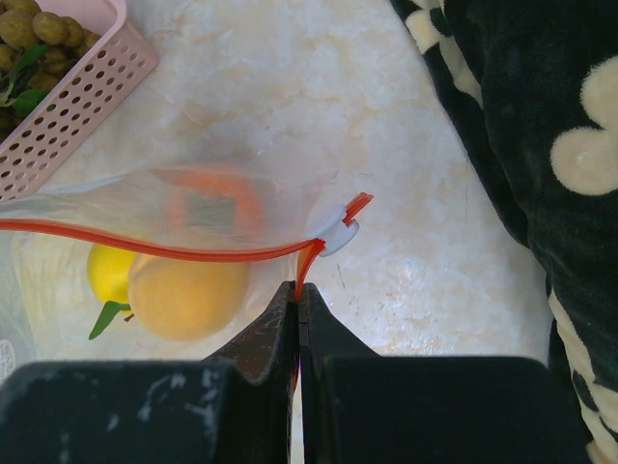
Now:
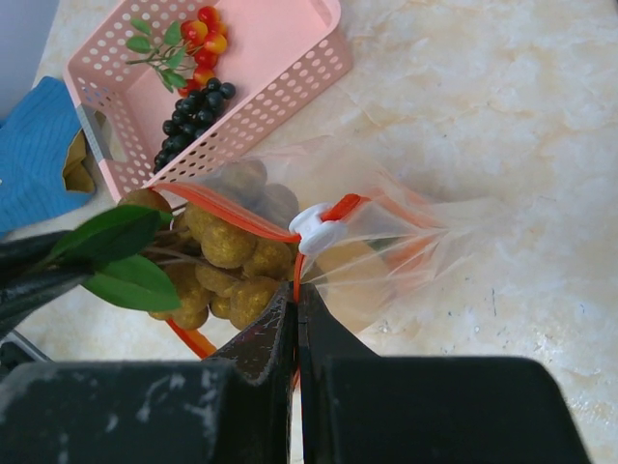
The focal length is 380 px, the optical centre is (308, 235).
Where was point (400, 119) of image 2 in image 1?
[221, 115]
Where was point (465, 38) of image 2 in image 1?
[268, 28]
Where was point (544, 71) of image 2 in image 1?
[342, 57]
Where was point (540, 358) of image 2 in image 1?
[386, 314]
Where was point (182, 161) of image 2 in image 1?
out of view
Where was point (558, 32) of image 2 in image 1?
[347, 21]
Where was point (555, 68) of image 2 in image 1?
[350, 54]
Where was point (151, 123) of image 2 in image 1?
out of view
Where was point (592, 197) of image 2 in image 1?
[399, 167]
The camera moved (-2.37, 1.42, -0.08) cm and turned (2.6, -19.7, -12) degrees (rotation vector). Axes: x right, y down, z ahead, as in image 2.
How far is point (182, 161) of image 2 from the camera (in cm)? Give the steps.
Match in image 1: out of view, so can't triangulate
Depth by eye ≈ 38.2 cm
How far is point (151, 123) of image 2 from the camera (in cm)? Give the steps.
Match in image 1: out of view, so can't triangulate
Depth by eye ≈ 49.4 cm
